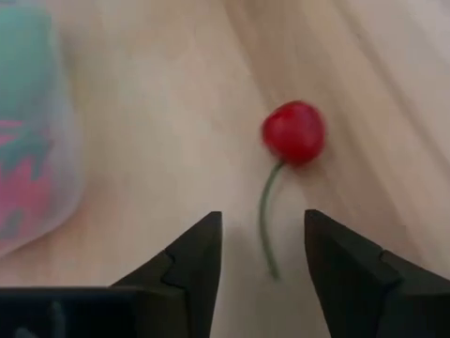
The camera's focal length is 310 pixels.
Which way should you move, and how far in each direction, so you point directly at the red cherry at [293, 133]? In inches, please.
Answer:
right: 0.3, up: 1.2
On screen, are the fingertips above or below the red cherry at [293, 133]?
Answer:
below
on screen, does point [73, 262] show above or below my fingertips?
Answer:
below
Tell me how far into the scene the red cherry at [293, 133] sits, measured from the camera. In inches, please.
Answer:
4.2
